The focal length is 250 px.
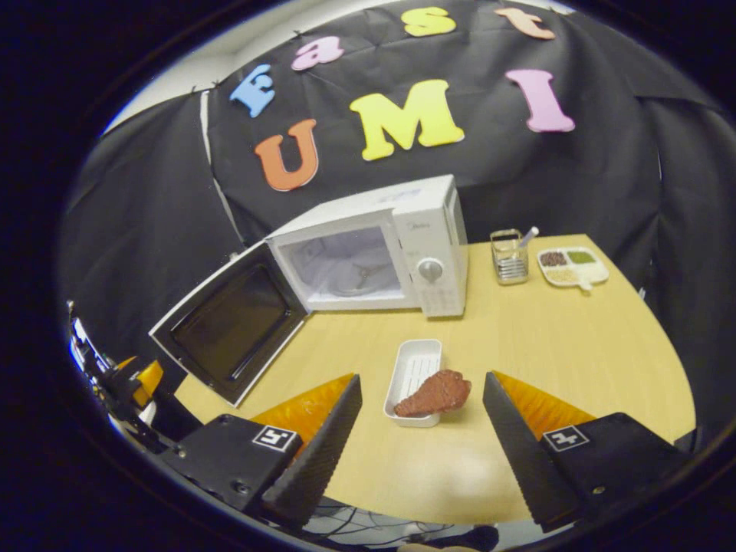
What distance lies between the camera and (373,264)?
0.66m

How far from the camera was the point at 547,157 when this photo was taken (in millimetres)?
529

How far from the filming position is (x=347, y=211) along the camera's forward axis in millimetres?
479

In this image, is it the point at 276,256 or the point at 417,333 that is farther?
the point at 276,256

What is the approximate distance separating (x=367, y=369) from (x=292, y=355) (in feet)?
0.67

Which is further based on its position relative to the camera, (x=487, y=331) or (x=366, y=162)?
(x=366, y=162)

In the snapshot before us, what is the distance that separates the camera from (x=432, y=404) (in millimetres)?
243

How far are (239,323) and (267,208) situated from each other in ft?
2.46

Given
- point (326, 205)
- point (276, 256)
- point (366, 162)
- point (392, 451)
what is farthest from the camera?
point (366, 162)

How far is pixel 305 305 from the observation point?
635 mm

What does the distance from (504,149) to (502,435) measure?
828 mm

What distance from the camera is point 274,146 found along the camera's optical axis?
86.0cm

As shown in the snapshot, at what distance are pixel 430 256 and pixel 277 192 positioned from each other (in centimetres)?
87.6

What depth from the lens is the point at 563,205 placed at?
58.9 centimetres

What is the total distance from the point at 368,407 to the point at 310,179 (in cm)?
91.8

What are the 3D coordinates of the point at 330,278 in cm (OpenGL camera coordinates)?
(-10.4, -0.8, -67.2)

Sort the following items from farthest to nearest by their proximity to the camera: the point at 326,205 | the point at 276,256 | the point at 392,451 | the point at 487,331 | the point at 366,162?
the point at 366,162, the point at 326,205, the point at 276,256, the point at 487,331, the point at 392,451

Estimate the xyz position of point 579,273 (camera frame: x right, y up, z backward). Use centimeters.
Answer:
(47.4, 1.1, -40.0)

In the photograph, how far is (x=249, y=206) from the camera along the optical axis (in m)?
1.04

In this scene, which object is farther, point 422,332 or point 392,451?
point 422,332

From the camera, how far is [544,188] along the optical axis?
0.59 metres

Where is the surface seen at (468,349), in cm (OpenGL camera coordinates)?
(16.7, -14.3, -37.5)

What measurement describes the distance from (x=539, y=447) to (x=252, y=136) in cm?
128.1
